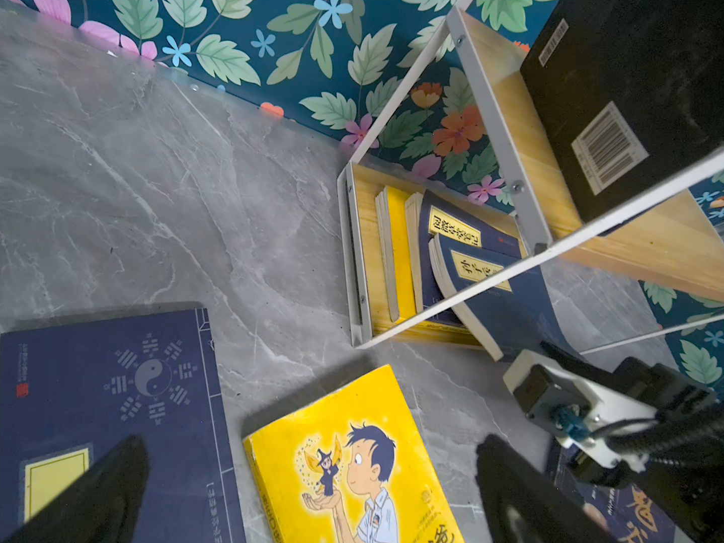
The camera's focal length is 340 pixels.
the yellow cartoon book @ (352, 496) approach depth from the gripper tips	10.0 centimeters
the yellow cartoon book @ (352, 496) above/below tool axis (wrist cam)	18.9 centimeters down
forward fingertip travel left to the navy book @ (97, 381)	11.0 centimeters
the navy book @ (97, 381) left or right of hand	left
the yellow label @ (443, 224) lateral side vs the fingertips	right
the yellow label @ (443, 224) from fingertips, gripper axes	13.8 centimeters right, 3.6 centimeters down, 26.8 centimeters forward
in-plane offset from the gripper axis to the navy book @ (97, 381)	14.3 centimeters left, 8.1 centimeters down
